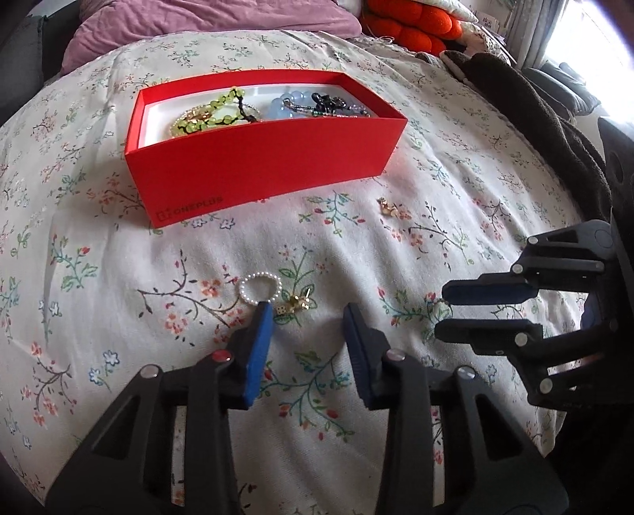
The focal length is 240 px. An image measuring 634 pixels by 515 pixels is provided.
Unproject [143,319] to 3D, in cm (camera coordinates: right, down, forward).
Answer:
(-8.0, 3.5, 9.7)

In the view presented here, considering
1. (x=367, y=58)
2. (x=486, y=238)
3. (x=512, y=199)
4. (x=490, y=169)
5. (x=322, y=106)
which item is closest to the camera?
(x=322, y=106)

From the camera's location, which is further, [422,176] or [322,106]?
[422,176]

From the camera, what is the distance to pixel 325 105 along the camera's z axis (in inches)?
5.92

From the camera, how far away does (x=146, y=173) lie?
9.6 cm

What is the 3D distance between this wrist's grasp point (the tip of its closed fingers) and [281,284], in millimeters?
22

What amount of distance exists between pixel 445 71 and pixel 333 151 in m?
0.534

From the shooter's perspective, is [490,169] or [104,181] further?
[490,169]

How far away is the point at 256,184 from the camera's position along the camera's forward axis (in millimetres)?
140

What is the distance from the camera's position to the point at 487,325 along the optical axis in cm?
9.0

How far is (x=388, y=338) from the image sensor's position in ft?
0.392

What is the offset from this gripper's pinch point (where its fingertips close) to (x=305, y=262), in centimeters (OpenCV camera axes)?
(0.0, -2.8, 0.2)

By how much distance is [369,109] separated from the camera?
0.564 ft

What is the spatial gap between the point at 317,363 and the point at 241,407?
52 millimetres

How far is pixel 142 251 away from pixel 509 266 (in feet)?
0.882

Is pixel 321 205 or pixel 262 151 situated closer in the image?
pixel 262 151

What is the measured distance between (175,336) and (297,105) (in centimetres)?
16.6

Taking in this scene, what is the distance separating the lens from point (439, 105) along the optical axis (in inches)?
13.12

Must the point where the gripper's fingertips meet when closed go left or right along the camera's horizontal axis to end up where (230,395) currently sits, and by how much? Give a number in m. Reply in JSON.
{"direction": "left", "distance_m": 0.022}

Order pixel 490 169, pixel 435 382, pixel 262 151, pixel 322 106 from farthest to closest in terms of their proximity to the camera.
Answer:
1. pixel 490 169
2. pixel 322 106
3. pixel 262 151
4. pixel 435 382

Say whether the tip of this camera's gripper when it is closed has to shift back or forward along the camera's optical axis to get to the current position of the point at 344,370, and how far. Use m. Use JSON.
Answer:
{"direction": "back", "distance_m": 0.024}

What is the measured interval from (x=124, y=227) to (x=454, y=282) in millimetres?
199

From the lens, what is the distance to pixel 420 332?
0.401ft

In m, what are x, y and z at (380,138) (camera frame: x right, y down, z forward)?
(0.052, -0.077, 0.153)

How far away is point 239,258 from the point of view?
0.126 m

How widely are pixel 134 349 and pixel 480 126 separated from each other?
0.518m

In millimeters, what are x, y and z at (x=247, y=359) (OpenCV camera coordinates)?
(-20, 38, 76)
